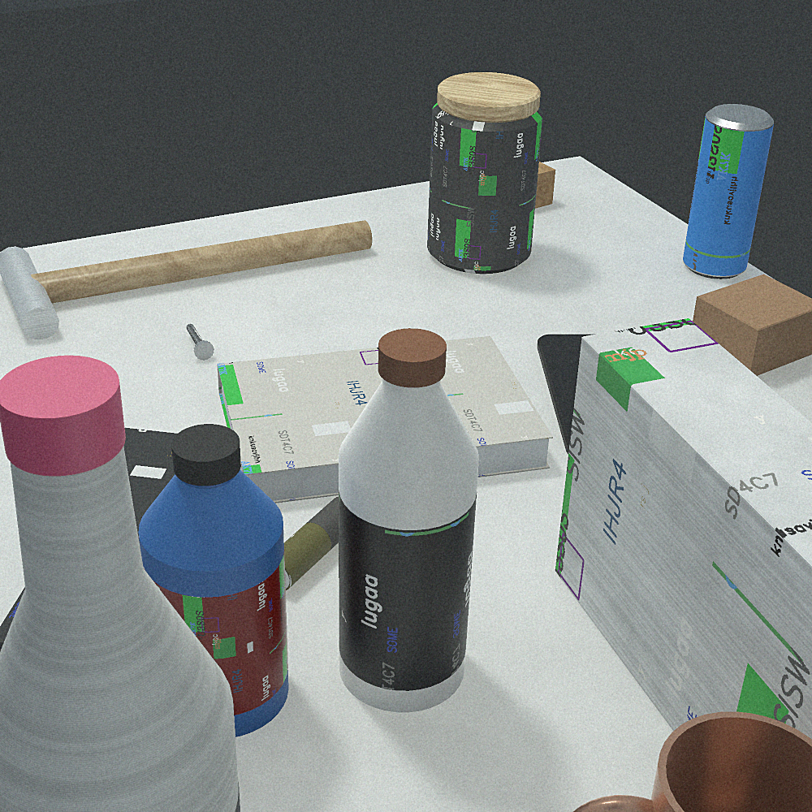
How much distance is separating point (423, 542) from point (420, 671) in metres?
0.080

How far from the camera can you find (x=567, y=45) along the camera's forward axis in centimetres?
473.7

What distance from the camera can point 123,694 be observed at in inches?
13.52

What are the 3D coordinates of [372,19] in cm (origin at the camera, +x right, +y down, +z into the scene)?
(-13.2, -151.4, 497.0)

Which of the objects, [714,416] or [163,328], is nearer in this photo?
[714,416]

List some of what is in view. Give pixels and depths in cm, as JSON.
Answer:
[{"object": "jar", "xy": [484, 171], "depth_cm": 99.5}, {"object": "box", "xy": [758, 322], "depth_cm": 90.3}]

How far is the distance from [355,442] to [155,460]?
209mm

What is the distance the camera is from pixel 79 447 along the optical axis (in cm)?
31.0

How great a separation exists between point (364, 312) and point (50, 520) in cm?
67.8

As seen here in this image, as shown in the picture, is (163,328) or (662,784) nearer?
(662,784)

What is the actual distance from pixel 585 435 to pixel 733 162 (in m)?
0.425

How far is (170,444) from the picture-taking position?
75.7 centimetres

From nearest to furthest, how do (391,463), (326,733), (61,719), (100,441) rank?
1. (100,441)
2. (61,719)
3. (391,463)
4. (326,733)

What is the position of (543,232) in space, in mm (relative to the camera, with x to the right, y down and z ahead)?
(122, -153, 1122)

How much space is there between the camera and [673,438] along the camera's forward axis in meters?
0.578

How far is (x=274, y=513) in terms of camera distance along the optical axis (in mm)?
586

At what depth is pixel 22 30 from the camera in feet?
15.484

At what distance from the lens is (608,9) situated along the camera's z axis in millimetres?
5181
